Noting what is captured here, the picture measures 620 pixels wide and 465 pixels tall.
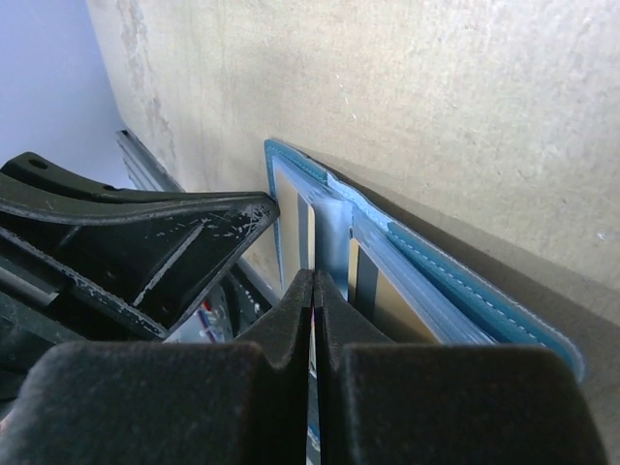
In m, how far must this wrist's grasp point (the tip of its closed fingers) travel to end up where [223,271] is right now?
0.06

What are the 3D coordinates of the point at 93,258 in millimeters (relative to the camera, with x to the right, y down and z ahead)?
(-99, 9, 168)

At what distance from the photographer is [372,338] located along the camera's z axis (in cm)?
8.2

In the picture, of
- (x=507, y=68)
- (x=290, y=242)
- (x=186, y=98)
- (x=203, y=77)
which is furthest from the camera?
(x=186, y=98)

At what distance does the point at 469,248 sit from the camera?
10.9 cm

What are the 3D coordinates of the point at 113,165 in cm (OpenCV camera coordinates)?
(-31.5, -11.3, 58.7)

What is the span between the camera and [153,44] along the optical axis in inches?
11.27

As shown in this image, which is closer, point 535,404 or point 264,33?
point 535,404

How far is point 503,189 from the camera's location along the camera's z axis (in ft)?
0.31

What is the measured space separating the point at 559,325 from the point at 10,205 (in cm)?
18.6

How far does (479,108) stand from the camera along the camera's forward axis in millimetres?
92

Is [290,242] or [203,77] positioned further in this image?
[203,77]

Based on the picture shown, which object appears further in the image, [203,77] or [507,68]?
[203,77]

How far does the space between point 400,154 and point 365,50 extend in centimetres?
3.3

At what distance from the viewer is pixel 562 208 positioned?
3.29 inches

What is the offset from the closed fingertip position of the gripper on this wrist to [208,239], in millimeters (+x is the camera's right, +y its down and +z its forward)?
(-50, -15, 33)

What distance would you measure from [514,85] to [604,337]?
60mm

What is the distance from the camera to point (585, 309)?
87 millimetres

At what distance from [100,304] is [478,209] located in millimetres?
157

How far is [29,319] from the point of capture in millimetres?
152

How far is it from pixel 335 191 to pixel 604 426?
0.11 meters

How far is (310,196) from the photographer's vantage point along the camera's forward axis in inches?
5.82

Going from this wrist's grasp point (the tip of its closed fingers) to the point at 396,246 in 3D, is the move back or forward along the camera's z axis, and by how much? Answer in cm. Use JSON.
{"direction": "back", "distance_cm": 2.9}

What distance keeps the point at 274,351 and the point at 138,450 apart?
0.04m

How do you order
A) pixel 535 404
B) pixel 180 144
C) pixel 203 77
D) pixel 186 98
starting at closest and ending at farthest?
pixel 535 404 → pixel 203 77 → pixel 186 98 → pixel 180 144

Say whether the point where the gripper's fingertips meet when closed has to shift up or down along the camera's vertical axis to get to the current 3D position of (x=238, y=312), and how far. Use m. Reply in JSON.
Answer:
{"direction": "down", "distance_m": 0.049}

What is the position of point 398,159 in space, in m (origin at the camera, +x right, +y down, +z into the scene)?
(0.026, -0.025, 0.120)
